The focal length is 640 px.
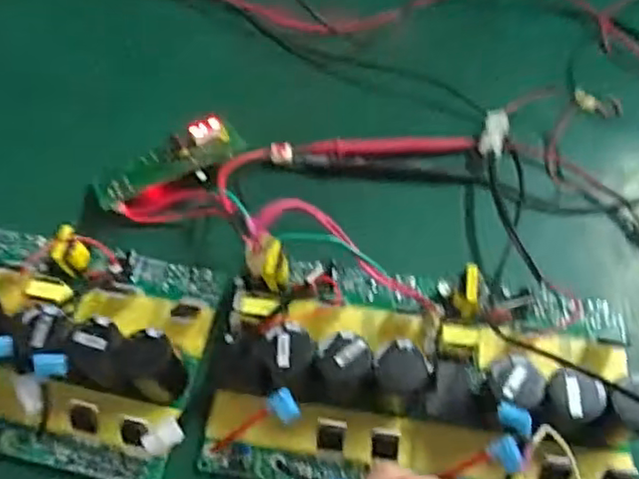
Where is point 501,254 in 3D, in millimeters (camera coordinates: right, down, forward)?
(121, 10, 421)

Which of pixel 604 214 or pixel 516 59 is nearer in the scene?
pixel 604 214

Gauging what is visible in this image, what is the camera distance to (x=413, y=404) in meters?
0.36

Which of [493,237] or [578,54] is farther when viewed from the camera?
[578,54]

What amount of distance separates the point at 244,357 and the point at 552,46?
34.2 cm

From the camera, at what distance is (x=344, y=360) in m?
0.34

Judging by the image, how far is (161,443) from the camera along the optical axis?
1.145 feet

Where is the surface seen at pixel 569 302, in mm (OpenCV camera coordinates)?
(158, 39, 401)

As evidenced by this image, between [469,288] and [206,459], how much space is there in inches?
7.24

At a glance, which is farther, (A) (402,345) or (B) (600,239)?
(B) (600,239)

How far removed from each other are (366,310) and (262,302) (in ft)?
0.22

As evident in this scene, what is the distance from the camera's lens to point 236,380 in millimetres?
371

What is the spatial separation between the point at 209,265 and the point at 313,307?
79mm

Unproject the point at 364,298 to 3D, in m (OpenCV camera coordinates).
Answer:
(0.029, 0.038, 0.411)

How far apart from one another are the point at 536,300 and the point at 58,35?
452mm

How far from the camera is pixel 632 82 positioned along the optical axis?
473mm

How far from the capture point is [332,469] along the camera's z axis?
1.189 ft

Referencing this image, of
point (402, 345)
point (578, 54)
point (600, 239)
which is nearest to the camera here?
point (402, 345)

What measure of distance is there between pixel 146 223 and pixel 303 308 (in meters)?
0.13

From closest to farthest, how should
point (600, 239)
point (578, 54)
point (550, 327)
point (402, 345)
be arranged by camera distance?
point (402, 345), point (550, 327), point (600, 239), point (578, 54)

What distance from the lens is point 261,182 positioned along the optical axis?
1.509 ft

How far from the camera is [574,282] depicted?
447 millimetres

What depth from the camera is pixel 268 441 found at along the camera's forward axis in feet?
1.23
